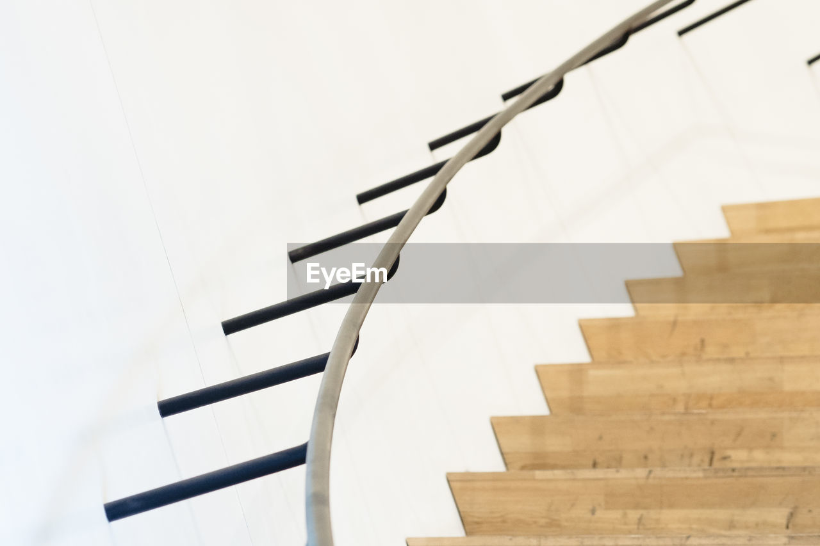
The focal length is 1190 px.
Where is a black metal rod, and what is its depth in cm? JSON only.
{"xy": [205, 483], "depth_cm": 213.4}
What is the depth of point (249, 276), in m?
2.66
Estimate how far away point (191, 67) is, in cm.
261.5
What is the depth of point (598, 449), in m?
2.92
